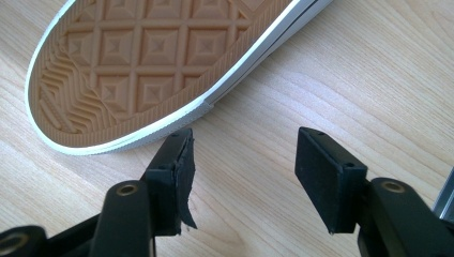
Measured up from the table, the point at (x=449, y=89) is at 0 cm.
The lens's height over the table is 17 cm.
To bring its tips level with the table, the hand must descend 5 cm.
